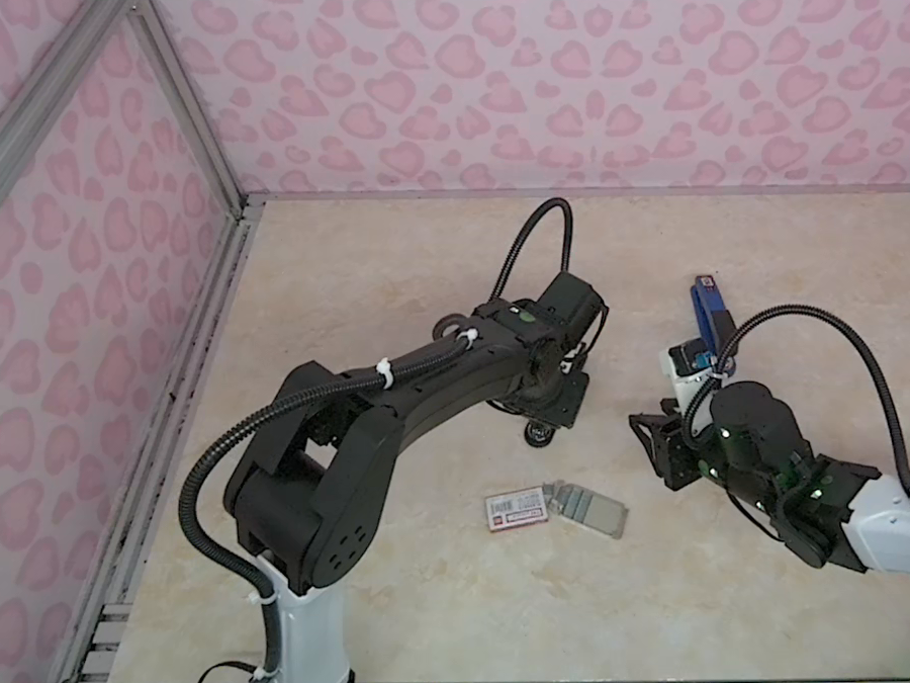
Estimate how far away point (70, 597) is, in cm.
87.5
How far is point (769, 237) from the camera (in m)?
1.182
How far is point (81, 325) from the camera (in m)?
0.894
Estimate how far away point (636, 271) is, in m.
1.134
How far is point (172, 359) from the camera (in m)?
1.085
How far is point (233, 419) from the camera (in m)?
0.992
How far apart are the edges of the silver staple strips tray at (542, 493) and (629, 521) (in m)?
0.107
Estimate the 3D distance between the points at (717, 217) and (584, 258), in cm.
22.9
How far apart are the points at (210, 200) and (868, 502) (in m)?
1.045
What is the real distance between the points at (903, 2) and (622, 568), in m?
0.817
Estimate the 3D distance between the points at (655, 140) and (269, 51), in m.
0.580
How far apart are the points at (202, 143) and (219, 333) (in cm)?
29.6
